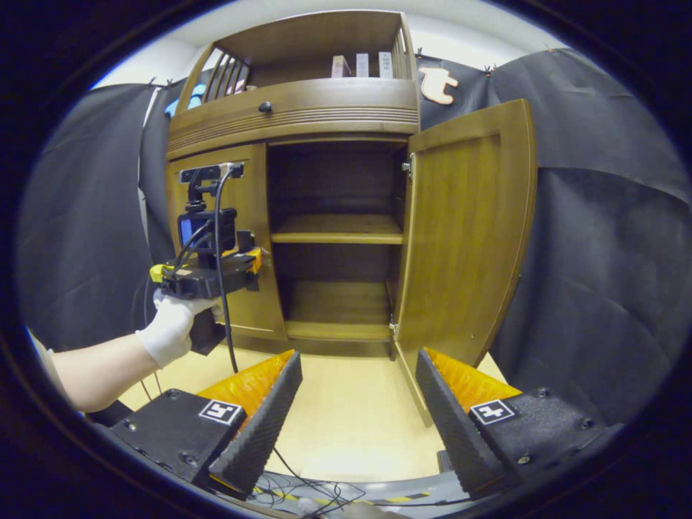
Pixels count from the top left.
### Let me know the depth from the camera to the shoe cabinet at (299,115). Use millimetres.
around 341 mm

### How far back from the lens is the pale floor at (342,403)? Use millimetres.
around 439 mm

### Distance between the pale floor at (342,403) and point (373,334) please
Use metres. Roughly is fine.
around 0.22 m

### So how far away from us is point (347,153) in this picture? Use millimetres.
around 653 mm

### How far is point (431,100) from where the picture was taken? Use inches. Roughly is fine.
around 29 in

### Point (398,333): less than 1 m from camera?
yes

